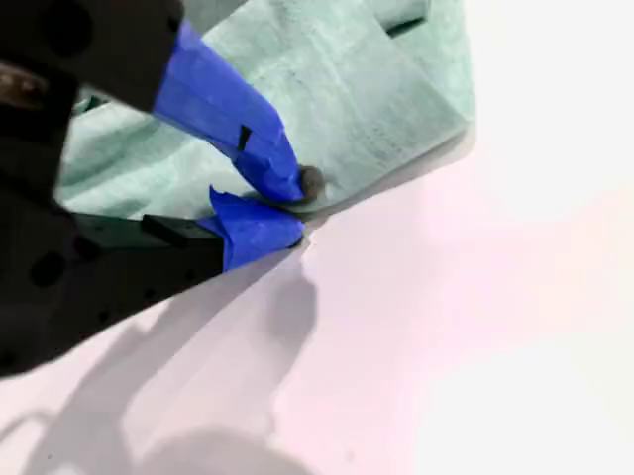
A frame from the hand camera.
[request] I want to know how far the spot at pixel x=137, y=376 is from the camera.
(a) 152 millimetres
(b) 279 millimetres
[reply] (a)
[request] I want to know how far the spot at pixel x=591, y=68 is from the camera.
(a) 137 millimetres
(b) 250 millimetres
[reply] (a)
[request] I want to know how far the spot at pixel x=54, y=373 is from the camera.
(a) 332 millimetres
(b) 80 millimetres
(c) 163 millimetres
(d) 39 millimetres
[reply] (c)
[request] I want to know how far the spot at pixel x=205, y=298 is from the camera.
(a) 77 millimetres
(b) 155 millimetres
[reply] (b)
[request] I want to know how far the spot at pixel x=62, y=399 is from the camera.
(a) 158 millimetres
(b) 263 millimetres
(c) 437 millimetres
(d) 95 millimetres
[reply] (a)
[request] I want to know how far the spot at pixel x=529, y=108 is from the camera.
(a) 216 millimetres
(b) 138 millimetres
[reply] (b)
